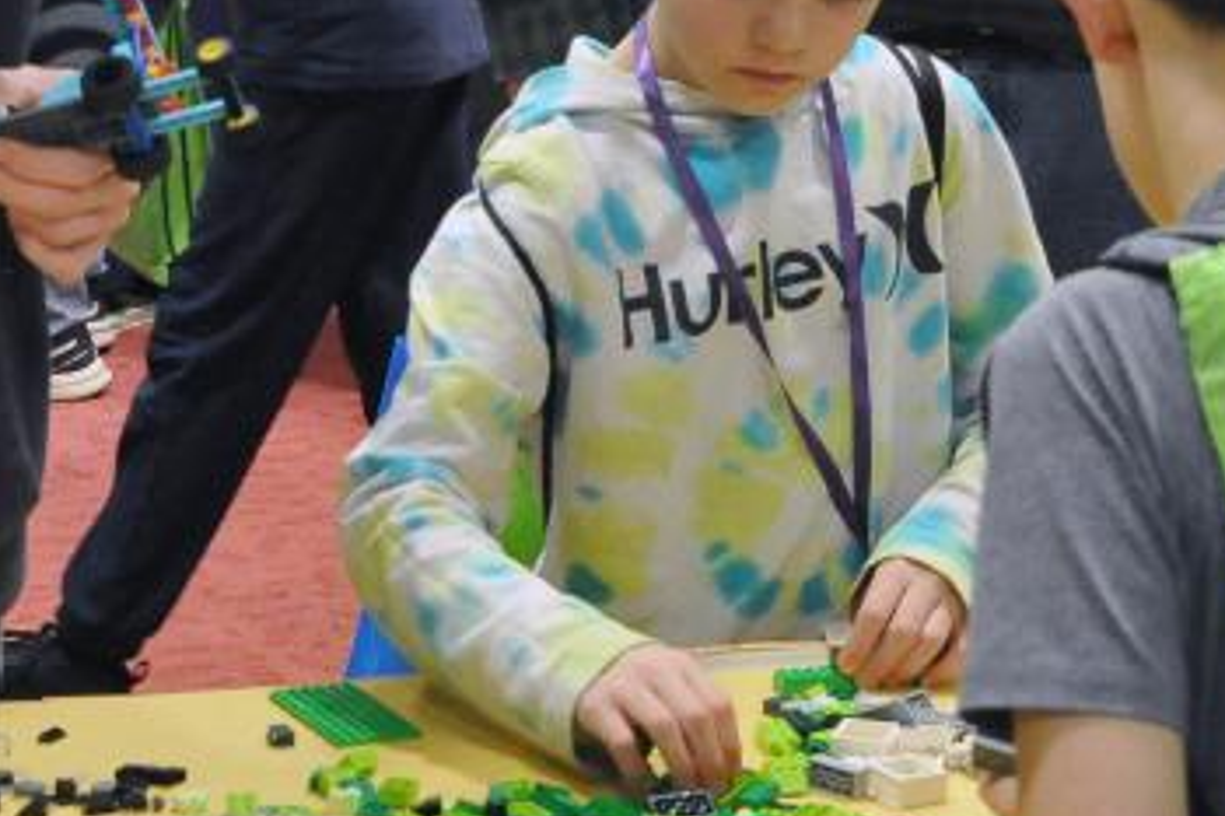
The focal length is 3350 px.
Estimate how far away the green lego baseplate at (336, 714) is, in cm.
213.7
